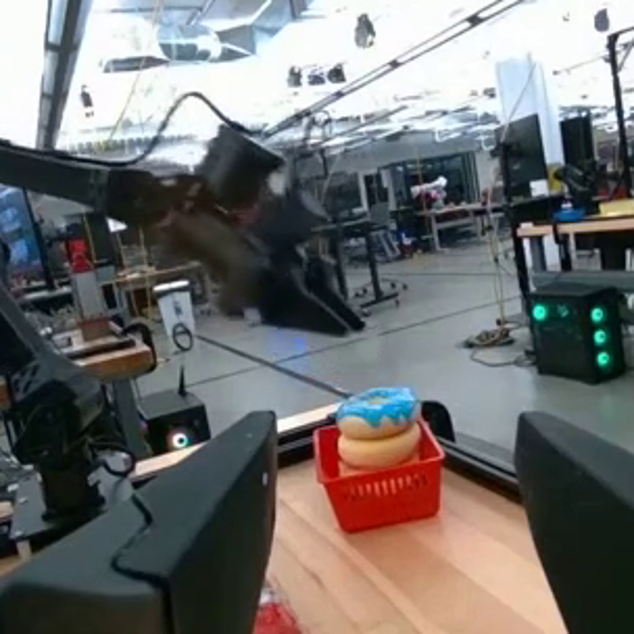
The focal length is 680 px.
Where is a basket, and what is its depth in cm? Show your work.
Position in the image: (388, 497)
Edge pixels: (319, 479), (440, 474)
Span in pixels = √((440 - 319)² + (479 - 474)²) = 121 px
Real span ≈ 10.5 cm
Distance from the camera = focal length × real span / span in pixels = 680 × 10.5 / 121 = 59.0 cm
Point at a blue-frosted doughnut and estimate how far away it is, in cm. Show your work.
Position in the image: (374, 416)
Edge pixels: (336, 413), (416, 413)
Span in pixels = 416 - 336 = 80 px
Real span ≈ 7.6 cm
Distance from the camera = focal length × real span / span in pixels = 680 × 7.6 / 80 = 64.6 cm
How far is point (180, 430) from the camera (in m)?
2.486
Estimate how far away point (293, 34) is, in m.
5.135
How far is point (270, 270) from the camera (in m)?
0.591
